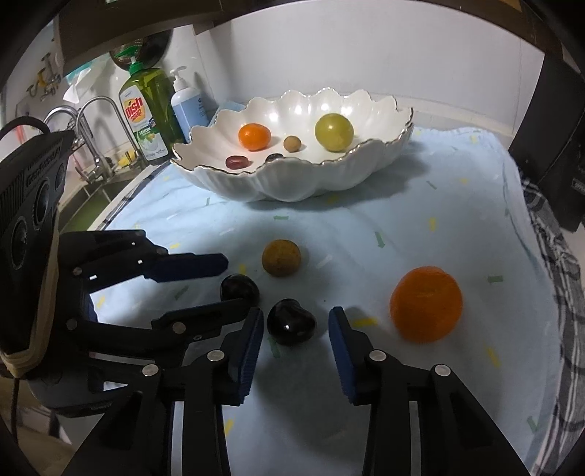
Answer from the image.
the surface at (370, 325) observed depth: 4.9 inches
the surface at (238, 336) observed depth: 3.6 inches
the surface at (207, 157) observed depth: 10.4 inches
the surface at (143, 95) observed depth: 10.8 inches
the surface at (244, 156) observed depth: 11.5 inches
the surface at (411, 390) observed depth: 2.4 inches
